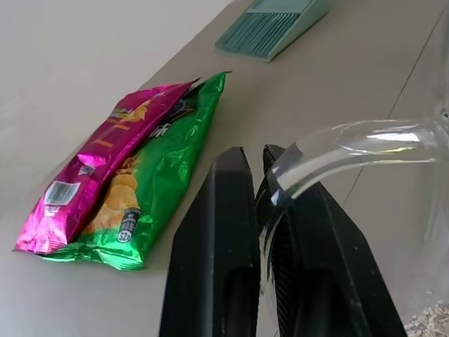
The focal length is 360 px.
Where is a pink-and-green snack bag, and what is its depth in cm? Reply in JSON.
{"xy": [58, 217], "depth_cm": 28.3}
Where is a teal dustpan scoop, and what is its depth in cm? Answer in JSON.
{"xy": [291, 6], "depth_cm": 41.6}
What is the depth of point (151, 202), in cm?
25.6
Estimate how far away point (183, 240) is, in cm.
6.5
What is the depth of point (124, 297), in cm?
23.3
